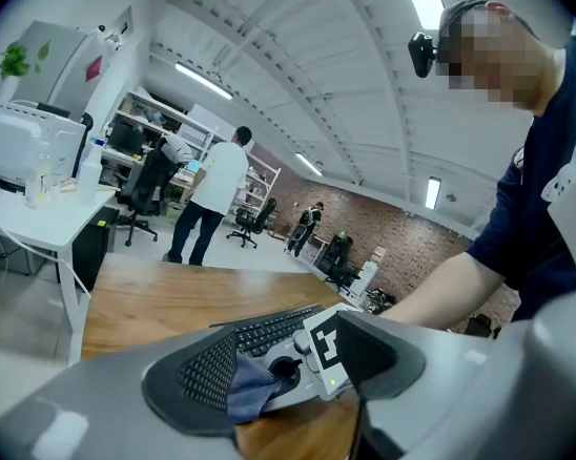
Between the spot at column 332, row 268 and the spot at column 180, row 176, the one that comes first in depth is the spot at column 180, row 176.
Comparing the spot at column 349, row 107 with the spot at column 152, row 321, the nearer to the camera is the spot at column 152, row 321.
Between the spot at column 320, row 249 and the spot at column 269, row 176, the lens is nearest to the spot at column 320, row 249.
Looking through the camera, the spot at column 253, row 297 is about 0.47 m away.
